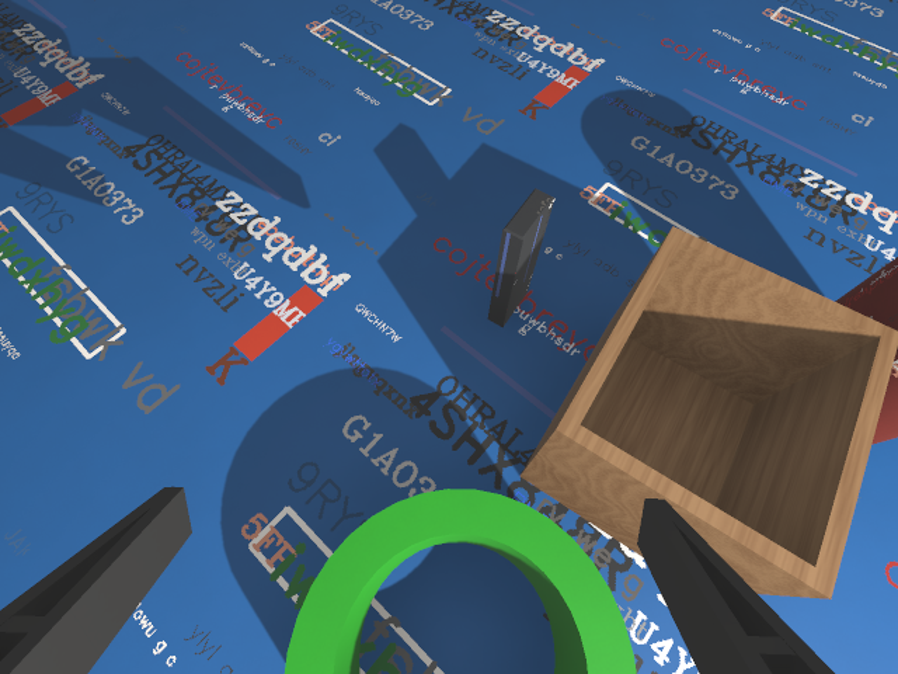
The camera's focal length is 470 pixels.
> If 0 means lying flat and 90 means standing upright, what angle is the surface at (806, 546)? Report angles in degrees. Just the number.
90
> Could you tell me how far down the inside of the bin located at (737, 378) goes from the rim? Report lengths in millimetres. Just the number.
72
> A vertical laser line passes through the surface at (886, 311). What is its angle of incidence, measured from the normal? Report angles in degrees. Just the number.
89
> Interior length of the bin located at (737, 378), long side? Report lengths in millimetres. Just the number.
84
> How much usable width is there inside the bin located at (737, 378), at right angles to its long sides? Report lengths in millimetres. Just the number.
70
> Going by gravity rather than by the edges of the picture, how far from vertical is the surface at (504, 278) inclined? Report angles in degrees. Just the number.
0
